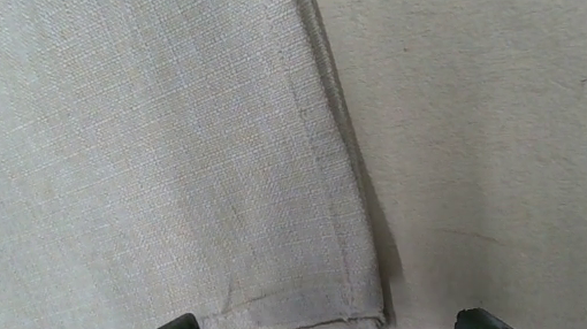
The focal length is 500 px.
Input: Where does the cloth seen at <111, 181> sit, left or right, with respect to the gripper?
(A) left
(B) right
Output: A
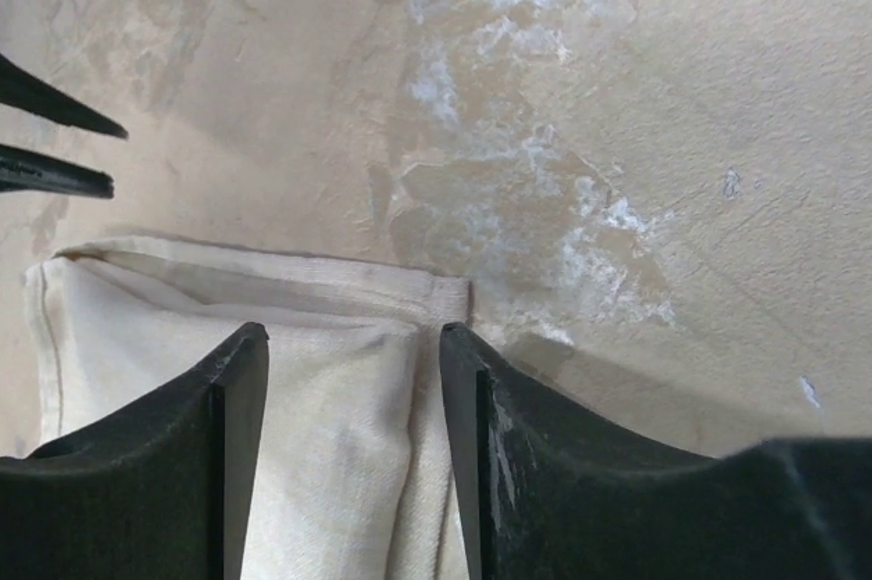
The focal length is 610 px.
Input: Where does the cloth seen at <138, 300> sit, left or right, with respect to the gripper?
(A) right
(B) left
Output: B
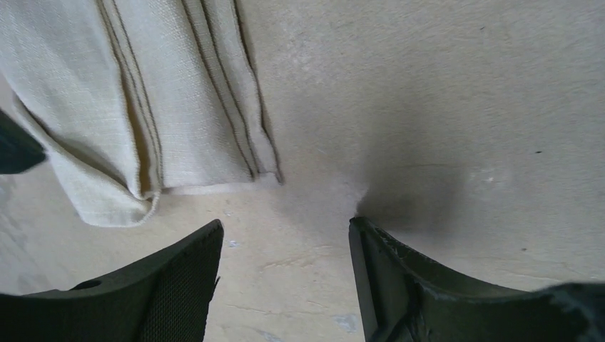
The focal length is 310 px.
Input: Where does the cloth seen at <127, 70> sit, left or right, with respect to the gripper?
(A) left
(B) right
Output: A
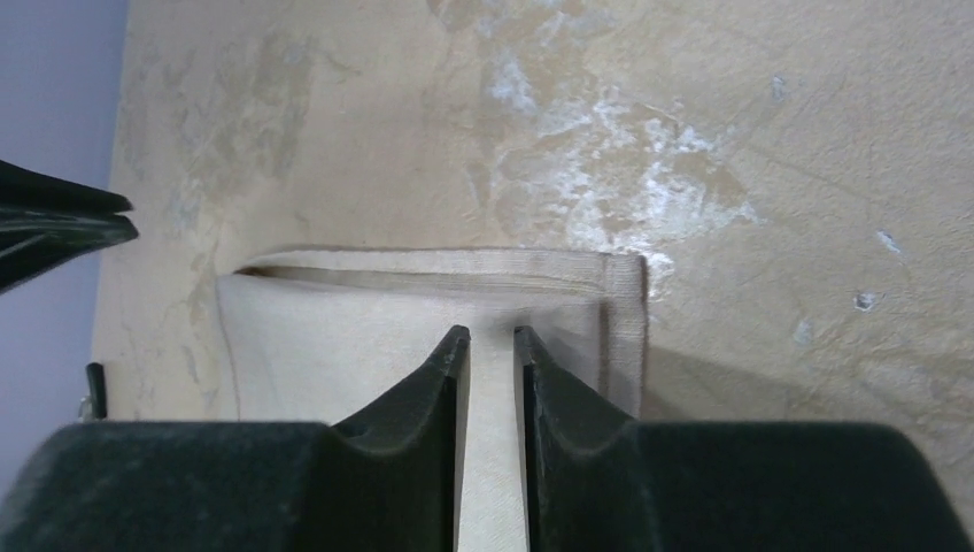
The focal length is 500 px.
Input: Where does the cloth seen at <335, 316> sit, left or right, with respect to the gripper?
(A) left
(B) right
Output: A
